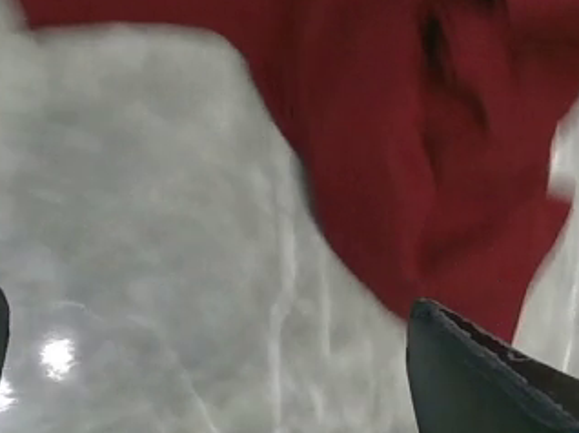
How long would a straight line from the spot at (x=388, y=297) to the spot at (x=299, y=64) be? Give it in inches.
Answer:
5.2 inches
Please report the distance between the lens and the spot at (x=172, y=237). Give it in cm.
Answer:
34.3 centimetres
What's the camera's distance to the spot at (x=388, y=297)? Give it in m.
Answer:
0.386 metres
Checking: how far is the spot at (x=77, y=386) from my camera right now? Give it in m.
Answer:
0.329 metres
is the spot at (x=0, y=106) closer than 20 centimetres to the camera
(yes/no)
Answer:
No
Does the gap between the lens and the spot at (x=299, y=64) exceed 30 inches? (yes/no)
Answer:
No
